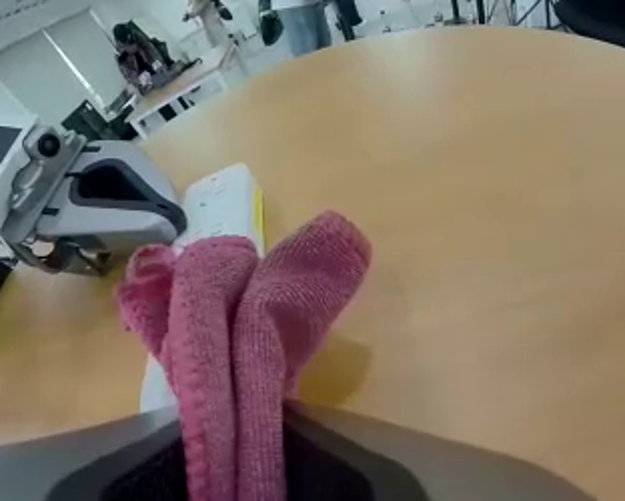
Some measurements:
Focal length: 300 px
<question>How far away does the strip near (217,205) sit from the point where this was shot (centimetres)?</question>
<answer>20.1 centimetres</answer>
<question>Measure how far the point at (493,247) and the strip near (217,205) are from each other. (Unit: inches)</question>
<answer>6.7 inches</answer>
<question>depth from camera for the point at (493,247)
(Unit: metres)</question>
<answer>0.154 metres</answer>
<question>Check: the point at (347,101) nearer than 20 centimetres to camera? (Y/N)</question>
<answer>N</answer>
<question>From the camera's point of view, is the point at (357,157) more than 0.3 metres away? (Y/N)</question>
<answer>N</answer>
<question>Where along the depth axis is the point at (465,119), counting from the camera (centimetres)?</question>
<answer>22.0 centimetres</answer>
